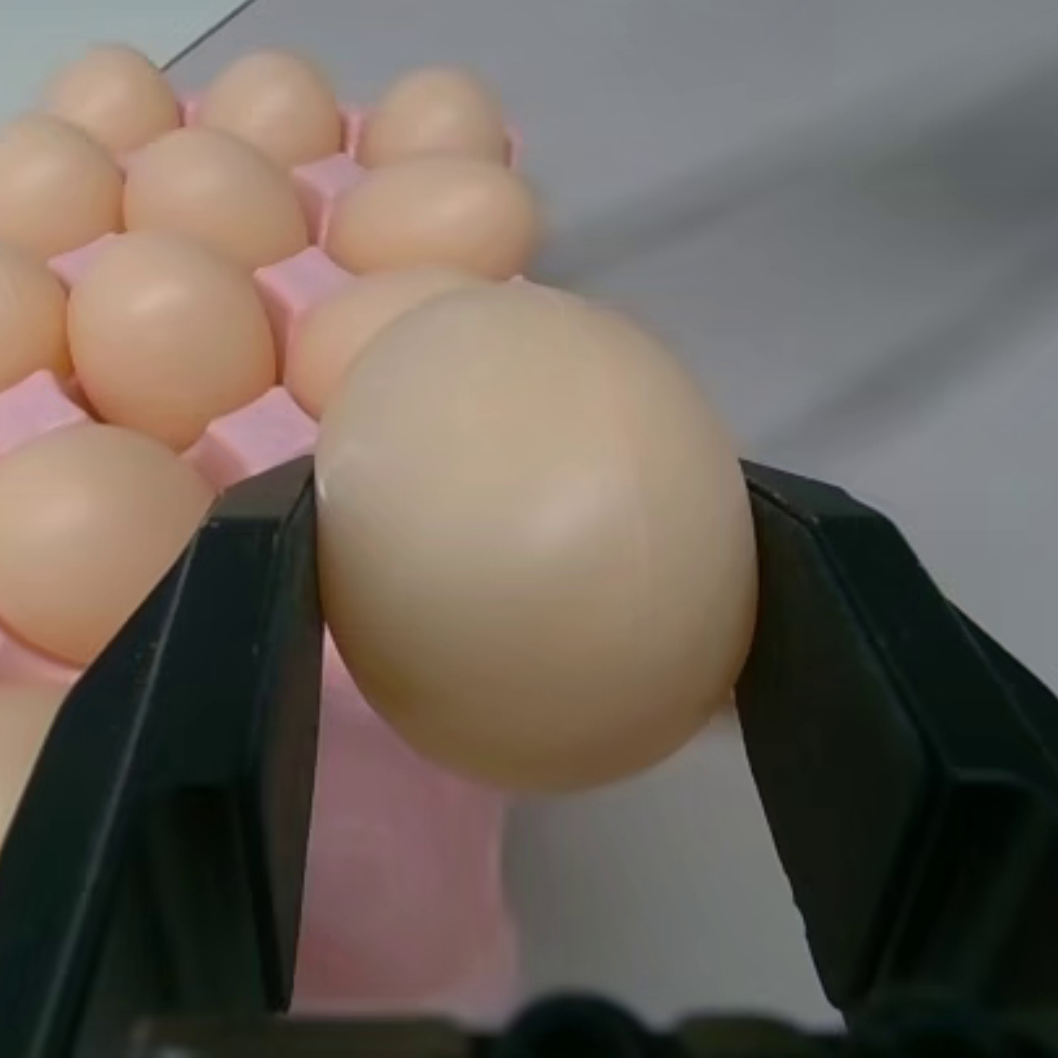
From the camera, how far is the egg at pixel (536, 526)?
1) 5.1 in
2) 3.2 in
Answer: 2
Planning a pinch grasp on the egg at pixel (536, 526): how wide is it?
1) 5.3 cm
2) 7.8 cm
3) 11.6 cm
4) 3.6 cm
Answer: 4
